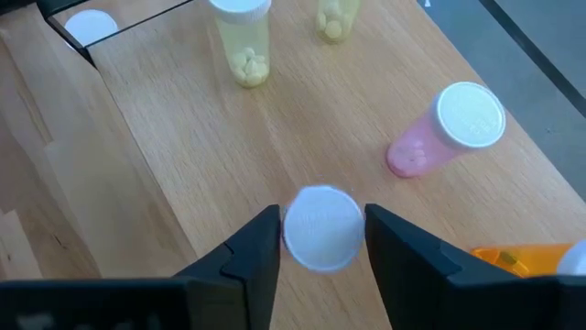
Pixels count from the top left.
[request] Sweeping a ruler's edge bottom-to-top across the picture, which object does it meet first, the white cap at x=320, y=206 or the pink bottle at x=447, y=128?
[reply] the white cap
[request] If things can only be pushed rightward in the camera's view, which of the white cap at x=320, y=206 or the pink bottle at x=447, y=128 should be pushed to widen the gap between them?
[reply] the pink bottle
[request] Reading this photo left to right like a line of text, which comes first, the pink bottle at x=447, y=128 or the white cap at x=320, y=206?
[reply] the white cap
